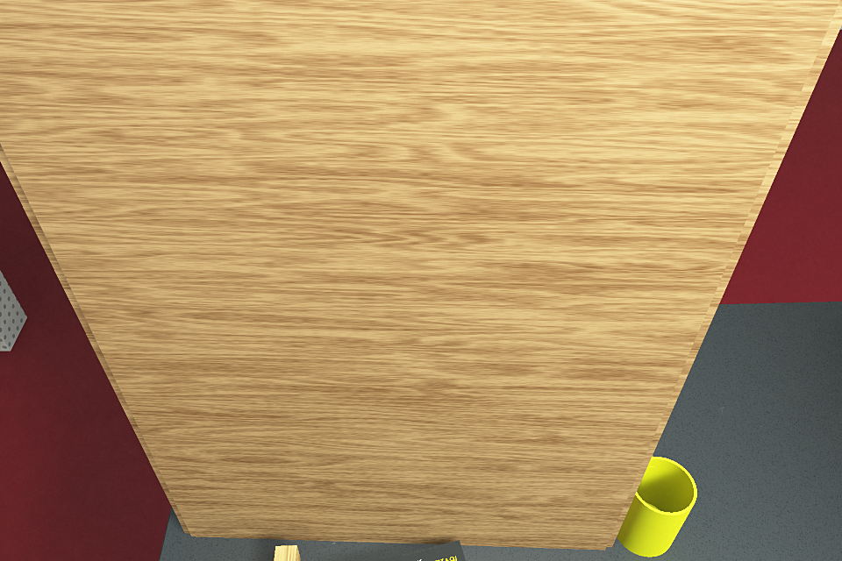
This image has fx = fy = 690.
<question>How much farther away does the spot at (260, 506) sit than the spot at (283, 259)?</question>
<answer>25.3 centimetres</answer>
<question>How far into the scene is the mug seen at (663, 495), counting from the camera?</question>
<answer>80.7 centimetres</answer>
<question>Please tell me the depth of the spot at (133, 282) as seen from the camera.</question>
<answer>51.5 centimetres</answer>
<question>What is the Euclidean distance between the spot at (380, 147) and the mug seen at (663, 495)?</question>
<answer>59.0 centimetres</answer>
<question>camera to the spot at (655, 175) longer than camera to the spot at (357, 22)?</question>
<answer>Yes</answer>
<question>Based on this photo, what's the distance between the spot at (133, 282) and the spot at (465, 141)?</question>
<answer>27.1 centimetres</answer>
